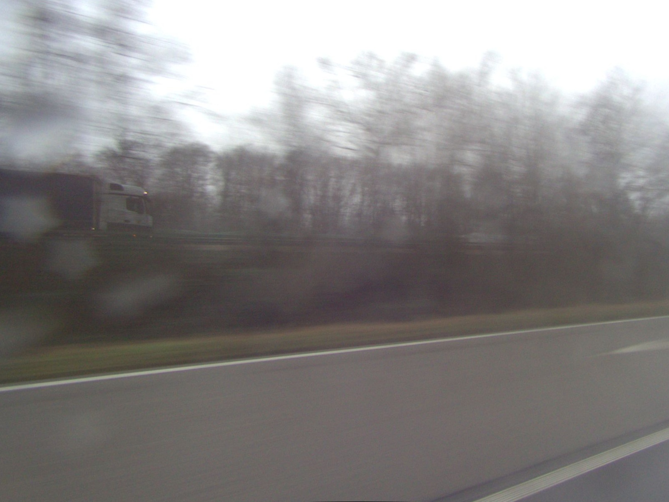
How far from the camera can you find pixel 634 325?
27.5 ft

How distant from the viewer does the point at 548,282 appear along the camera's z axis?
51.0 feet

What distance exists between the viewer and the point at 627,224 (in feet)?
61.7

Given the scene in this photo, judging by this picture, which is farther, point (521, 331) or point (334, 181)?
point (334, 181)

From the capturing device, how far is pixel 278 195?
37.3ft

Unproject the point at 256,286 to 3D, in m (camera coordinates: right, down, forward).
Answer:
(-1.97, 0.86, 10.59)

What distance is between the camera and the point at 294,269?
10968 millimetres

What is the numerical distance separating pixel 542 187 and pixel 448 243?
643cm

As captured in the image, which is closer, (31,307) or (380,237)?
(31,307)

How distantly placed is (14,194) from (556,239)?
54.6 feet

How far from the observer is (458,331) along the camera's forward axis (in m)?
7.58

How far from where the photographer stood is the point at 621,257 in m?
17.5

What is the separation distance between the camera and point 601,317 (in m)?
9.12

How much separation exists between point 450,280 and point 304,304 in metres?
5.30

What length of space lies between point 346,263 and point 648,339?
24.3ft

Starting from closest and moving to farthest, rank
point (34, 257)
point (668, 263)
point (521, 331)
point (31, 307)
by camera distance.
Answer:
1. point (521, 331)
2. point (31, 307)
3. point (34, 257)
4. point (668, 263)

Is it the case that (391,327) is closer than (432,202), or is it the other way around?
(391,327)

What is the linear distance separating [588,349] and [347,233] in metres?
7.28

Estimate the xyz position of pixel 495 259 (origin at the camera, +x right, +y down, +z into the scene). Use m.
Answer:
(5.62, 0.30, 14.02)

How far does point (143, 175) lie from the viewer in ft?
34.7

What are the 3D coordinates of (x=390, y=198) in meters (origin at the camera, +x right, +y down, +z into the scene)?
(2.05, -1.84, 14.90)

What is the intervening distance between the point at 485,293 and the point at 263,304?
25.3ft

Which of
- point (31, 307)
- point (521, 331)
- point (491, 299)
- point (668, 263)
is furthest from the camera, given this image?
point (668, 263)
